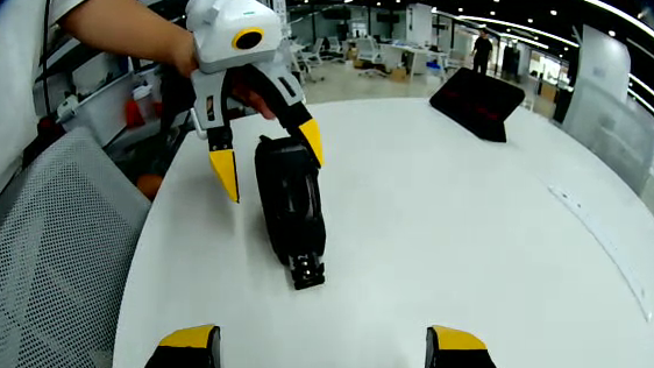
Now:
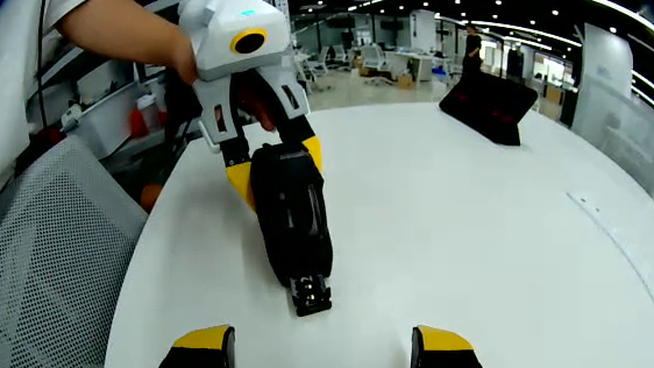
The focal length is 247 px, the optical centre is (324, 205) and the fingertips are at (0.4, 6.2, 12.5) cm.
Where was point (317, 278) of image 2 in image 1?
[312, 256]
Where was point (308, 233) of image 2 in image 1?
[305, 216]
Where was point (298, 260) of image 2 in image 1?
[296, 241]
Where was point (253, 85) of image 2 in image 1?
[249, 79]
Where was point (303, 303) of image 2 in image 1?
[300, 277]
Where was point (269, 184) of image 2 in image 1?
[276, 175]
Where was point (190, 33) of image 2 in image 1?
[194, 30]
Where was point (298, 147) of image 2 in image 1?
[298, 141]
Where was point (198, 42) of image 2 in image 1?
[202, 38]
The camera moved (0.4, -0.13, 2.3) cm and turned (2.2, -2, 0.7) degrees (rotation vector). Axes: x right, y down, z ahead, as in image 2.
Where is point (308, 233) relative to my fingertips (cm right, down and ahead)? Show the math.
Match in image 1: (305, 216)
Lens distortion: small
Corrected for the turn = (305, 216) rotated by (-2.2, 2, -0.7) degrees = (314, 226)
Disparity in y = 226 - 233 = -7 px, too small to triangulate
Depth by eye ~ 15.5 cm
Right of the camera = (x - centre x) * depth / focal length = (308 - 324) * 15.5 / 247 = -1.0 cm
Down from the camera = (y - centre y) * depth / focal length = (233 - 205) * 15.5 / 247 = 1.8 cm
From the fingertips = (right, down, depth) - fingertips = (-1.0, 1.8, 15.5) - (0.4, 6.2, 12.5) = (-1.4, -4.4, 3.0) cm
Is that point where the fingertips would close? no
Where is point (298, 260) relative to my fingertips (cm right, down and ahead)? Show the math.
Match in image 1: (296, 241)
Lens distortion: small
Corrected for the turn = (296, 241) rotated by (-2.2, 2, -0.7) degrees = (305, 251)
Disparity in y = 251 - 260 = -9 px, too small to triangulate
Depth by eye ~ 15.9 cm
Right of the camera = (x - centre x) * depth / focal length = (298 - 324) * 15.9 / 247 = -1.7 cm
Down from the camera = (y - centre y) * depth / focal length = (260 - 205) * 15.9 / 247 = 3.5 cm
From the fingertips = (right, down, depth) - fingertips = (-1.7, 3.5, 15.9) - (0.4, 6.2, 12.5) = (-2.1, -2.7, 3.4) cm
Is that point where the fingertips would close? no
